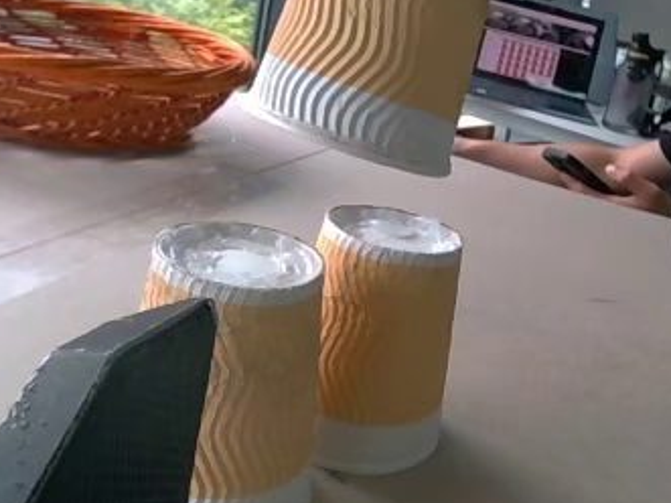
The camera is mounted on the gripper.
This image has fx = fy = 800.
1. What's the range from the camera to the surface at <39, 244>? A rough figure will do. Answer in a sentence.
The distance from the camera to the surface at <39, 244> is 41 cm.
2. Tell me which of the surface at <217, 153> and the surface at <317, 276> sits nearer to the lens. Answer in a sentence.
Looking at the surface at <217, 153> and the surface at <317, 276>, the camera sits closer to the surface at <317, 276>.
3. What is the distance between the camera and the surface at <416, 122>? A rough figure will do. Answer in a sentence.
The distance from the camera to the surface at <416, 122> is 30 cm.
4. For the surface at <613, 376> and the surface at <412, 293>, whose distance to the camera is larger? Answer in a sentence.
Seen from the camera, of the surface at <613, 376> and the surface at <412, 293> the further one is the surface at <613, 376>.
5. Depth reading at the surface at <94, 244>? A rough figure will do. Answer in a sentence.
Along the camera's viewing axis, the surface at <94, 244> is 42 cm out.
